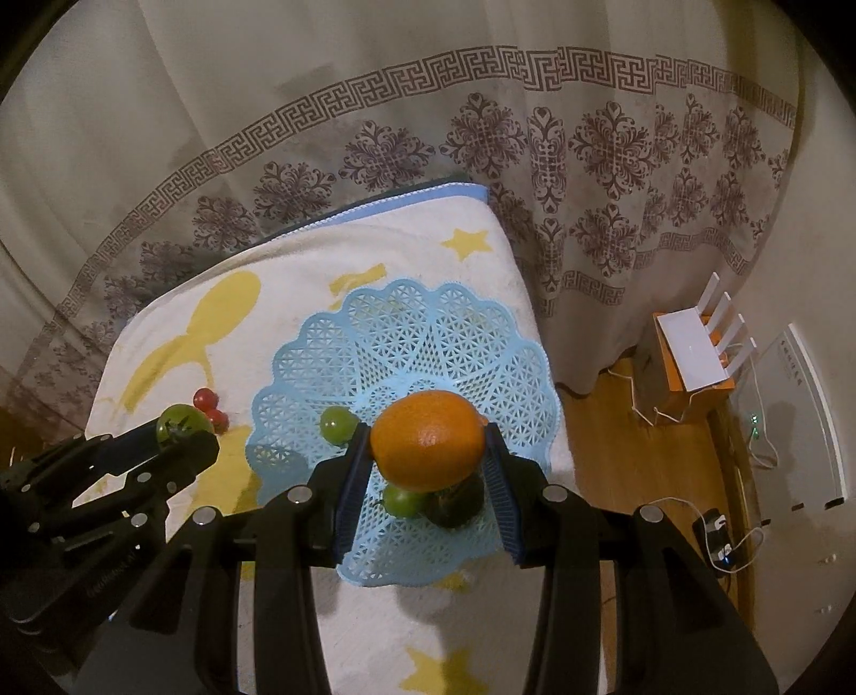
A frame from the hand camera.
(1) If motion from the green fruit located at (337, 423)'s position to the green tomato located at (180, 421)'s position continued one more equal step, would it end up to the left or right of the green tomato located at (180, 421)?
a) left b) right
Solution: a
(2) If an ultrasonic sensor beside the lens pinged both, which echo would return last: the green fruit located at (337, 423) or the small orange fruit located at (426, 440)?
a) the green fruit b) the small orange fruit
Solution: a
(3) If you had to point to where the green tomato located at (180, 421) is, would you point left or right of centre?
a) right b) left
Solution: b
